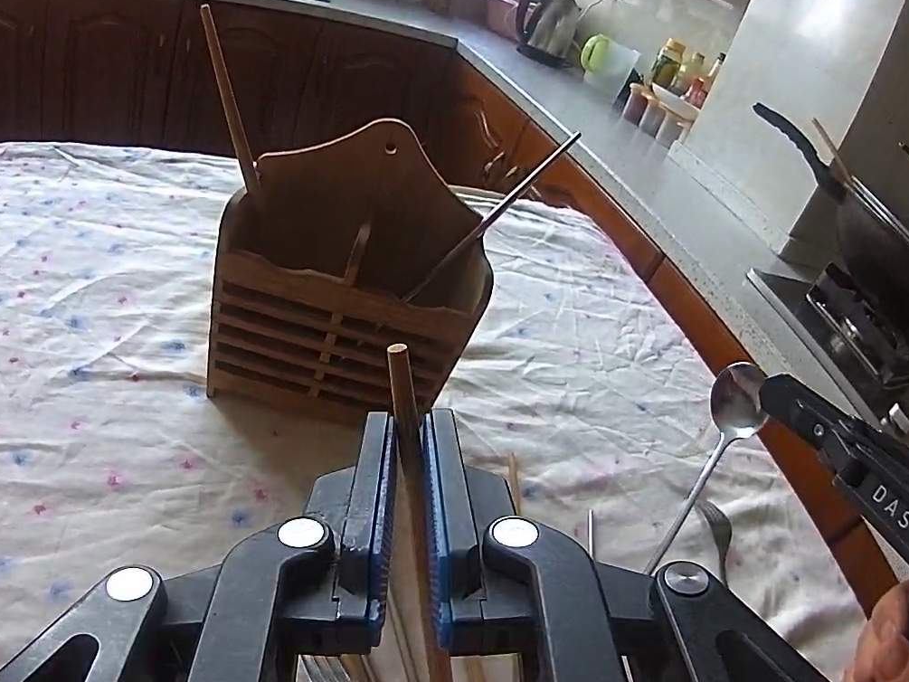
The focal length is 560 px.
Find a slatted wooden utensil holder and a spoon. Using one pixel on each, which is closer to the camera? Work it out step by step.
Slatted wooden utensil holder: pixel (326, 235), depth ~ 33.9 cm
Spoon: pixel (738, 415), depth ~ 22.5 cm
Comparison: 22.5 < 33.9
Closer to the camera: spoon
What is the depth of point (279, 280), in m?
0.291
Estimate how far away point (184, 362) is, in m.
0.360
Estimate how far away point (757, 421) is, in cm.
21.9
